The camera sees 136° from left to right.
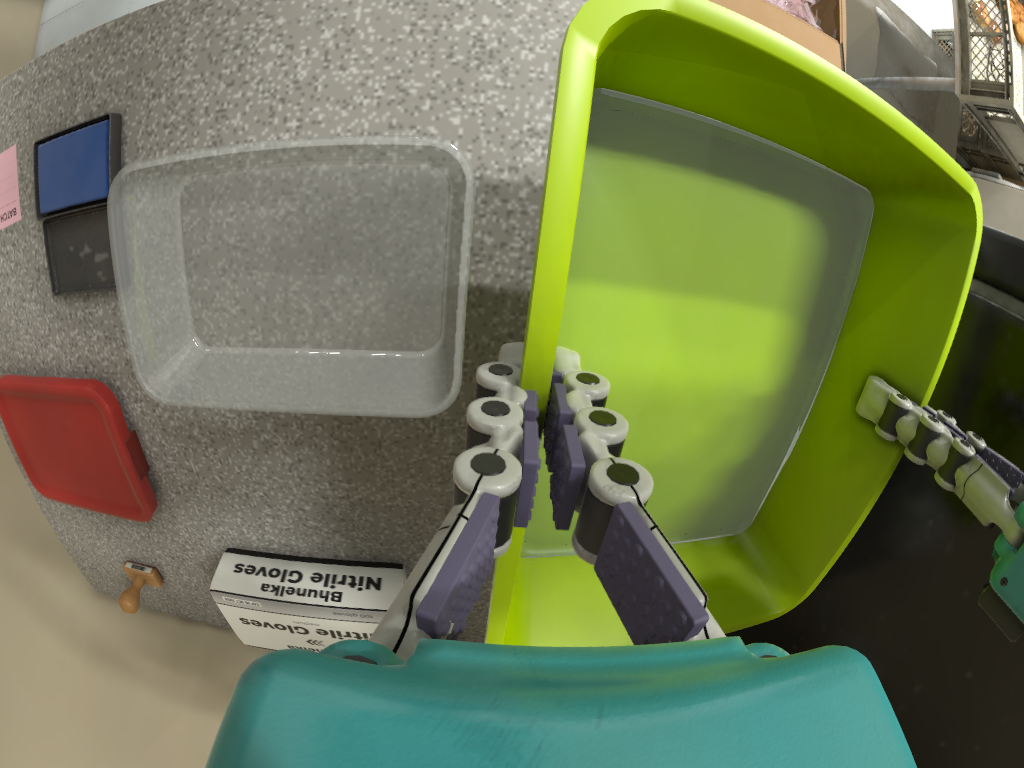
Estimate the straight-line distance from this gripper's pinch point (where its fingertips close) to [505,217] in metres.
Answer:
0.174

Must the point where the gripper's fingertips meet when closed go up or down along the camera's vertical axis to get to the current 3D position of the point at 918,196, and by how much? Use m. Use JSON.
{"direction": "up", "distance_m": 0.105}

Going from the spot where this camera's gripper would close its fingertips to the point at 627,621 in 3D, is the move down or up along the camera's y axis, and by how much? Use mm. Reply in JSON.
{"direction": "down", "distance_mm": 47}

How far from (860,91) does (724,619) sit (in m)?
0.299

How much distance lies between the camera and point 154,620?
437 millimetres

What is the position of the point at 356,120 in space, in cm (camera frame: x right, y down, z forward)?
(-10.1, -17.2, 23.3)

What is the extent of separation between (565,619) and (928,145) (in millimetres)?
310

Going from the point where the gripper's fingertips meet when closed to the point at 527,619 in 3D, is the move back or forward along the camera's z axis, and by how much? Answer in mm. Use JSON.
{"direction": "forward", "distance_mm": 83}

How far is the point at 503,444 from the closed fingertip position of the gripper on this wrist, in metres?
0.050

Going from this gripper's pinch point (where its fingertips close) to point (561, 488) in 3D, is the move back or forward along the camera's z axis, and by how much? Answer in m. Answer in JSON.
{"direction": "back", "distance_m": 0.047}

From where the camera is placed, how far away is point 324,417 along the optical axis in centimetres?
33.2

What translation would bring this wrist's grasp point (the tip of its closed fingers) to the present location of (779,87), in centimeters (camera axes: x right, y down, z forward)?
(8.3, -10.5, -4.6)

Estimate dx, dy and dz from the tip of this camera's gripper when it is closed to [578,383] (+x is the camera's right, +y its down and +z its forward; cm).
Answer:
(1.1, -0.3, -1.7)

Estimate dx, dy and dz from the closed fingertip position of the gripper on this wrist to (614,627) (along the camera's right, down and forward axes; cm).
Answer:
(5.4, 14.7, 8.2)

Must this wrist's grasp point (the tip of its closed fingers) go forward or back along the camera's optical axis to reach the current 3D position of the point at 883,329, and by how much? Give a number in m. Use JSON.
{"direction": "forward", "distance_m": 0.037}

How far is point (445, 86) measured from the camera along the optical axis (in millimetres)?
230

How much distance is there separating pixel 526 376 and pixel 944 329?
0.753 ft

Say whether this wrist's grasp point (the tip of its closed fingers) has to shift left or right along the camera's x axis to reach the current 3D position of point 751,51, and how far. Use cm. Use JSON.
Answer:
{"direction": "right", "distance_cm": 6.2}

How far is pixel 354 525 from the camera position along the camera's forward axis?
1.286 ft

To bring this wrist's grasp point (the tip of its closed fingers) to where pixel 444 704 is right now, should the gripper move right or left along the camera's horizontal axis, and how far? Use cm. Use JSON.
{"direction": "left", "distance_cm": 1.6}
